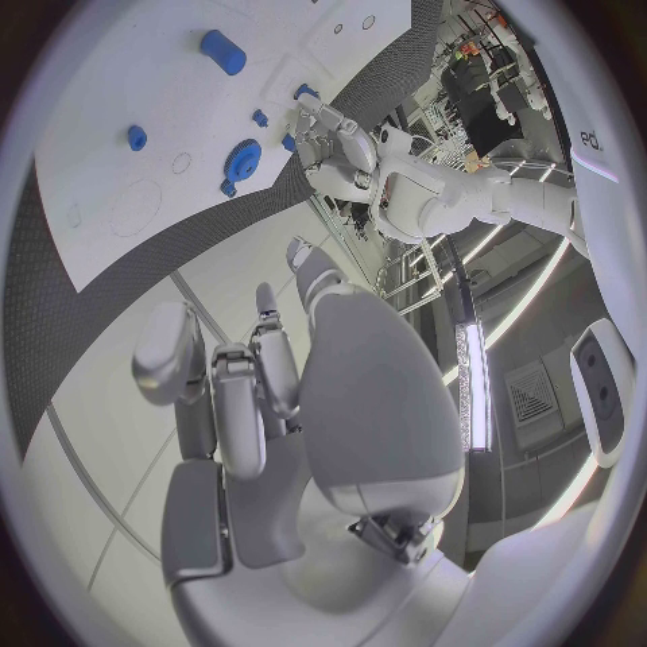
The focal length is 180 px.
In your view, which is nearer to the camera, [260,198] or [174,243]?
[174,243]

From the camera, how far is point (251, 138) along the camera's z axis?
0.21 m

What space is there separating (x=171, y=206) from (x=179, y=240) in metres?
0.10

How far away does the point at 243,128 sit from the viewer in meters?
0.18

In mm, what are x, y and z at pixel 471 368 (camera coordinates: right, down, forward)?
(548, 130, 513)

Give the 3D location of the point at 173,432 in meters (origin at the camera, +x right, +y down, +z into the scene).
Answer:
(-0.992, 0.596, 0.936)

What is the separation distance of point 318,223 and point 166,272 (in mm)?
1242

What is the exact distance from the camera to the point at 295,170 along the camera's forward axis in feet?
1.40

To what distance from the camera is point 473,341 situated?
20.76 inches

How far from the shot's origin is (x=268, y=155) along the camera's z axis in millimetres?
279

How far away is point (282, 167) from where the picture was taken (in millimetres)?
359

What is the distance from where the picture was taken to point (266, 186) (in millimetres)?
380

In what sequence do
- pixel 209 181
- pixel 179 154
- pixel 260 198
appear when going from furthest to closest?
pixel 260 198
pixel 209 181
pixel 179 154

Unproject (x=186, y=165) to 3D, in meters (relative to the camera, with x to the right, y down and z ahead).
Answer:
(-0.157, -0.152, 0.154)

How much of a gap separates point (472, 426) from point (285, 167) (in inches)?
32.62

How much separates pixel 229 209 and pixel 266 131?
176mm

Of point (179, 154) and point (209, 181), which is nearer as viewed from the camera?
point (179, 154)

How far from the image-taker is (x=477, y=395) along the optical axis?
469 mm

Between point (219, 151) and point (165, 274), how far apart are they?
25.3 centimetres

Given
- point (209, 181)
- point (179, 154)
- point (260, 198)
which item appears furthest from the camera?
point (260, 198)

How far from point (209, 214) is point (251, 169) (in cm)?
12.2

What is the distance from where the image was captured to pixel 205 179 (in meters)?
0.20
